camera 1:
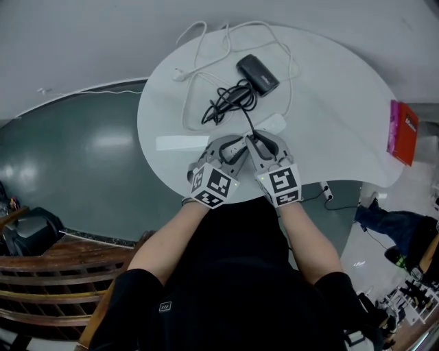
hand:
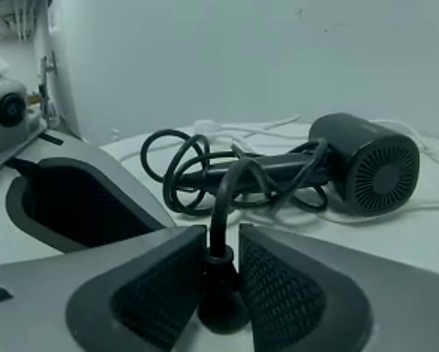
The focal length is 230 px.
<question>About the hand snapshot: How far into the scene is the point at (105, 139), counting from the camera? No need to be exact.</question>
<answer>1.72 m</answer>
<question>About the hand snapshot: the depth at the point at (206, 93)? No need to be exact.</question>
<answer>0.65 m</answer>
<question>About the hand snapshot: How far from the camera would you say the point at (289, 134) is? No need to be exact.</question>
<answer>0.37 m</answer>
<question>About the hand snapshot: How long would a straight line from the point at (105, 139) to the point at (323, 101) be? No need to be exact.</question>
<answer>1.74 m</answer>
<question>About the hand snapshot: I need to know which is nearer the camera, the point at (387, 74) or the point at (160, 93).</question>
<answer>the point at (387, 74)</answer>
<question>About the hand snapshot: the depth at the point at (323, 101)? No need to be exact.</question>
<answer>0.41 m</answer>
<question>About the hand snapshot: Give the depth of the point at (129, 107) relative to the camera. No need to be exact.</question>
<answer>1.11 m</answer>
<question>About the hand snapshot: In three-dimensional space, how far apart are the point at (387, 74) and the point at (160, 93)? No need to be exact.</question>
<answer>0.77 m</answer>
